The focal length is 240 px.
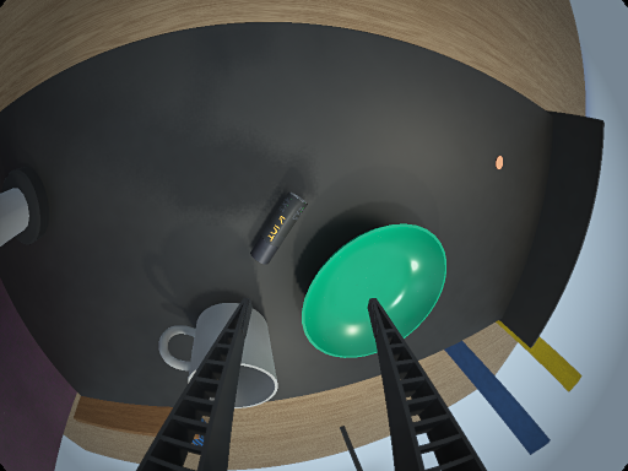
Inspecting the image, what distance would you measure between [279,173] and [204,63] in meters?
0.13

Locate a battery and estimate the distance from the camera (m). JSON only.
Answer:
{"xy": [279, 228], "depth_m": 0.214}

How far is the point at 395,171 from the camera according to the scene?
243 mm

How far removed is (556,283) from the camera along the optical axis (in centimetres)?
33.6

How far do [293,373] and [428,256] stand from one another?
262mm

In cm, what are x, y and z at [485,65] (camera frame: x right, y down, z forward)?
(113.2, -112.4, 102.6)

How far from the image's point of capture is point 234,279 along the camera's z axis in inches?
9.62

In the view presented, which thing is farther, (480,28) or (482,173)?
(480,28)

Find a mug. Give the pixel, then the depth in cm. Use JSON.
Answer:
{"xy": [253, 352], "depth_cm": 20.1}

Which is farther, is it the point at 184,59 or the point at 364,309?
the point at 364,309

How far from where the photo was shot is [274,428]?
194.8cm

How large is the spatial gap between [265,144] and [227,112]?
0.149 ft

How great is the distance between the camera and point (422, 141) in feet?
0.78

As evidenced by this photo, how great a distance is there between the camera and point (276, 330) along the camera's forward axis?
28.7 centimetres

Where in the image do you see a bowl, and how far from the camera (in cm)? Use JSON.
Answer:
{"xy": [379, 274], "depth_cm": 28.8}

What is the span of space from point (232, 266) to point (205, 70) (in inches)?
7.56

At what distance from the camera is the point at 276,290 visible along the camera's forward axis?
0.26 metres

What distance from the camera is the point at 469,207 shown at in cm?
29.5

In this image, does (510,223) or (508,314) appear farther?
(508,314)

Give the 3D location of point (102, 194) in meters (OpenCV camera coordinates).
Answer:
(-0.209, -0.041, 0.171)
